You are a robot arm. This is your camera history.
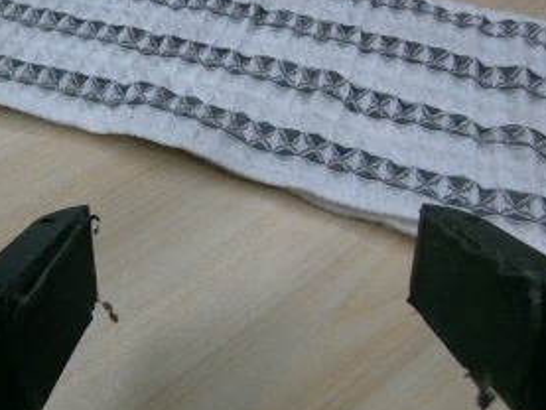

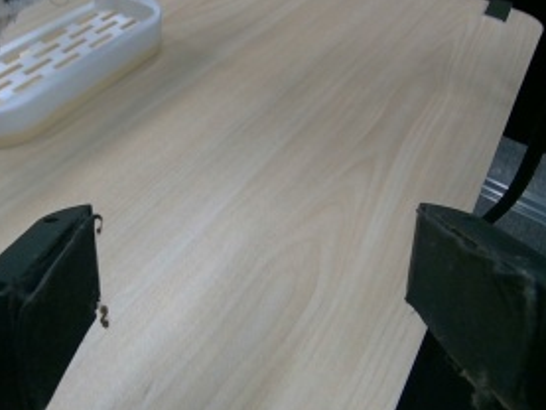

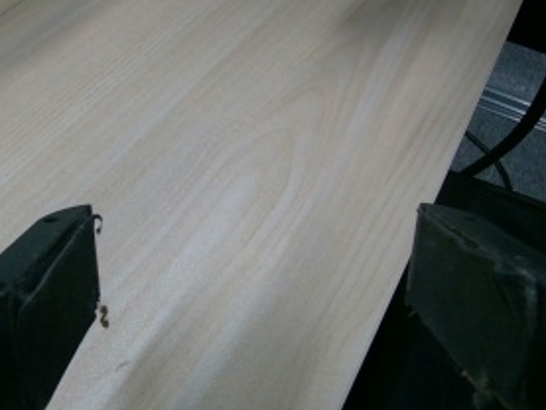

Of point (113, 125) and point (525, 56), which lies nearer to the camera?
Point (113, 125).
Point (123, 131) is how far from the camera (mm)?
170mm.
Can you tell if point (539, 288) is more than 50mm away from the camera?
Yes.
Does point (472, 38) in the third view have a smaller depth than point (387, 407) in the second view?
No.
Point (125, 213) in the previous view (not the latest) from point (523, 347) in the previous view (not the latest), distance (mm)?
177mm.
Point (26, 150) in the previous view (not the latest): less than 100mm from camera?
No.
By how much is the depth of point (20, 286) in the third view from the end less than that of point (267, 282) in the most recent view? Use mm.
80mm.
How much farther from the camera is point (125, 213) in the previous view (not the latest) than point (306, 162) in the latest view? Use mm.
33mm.
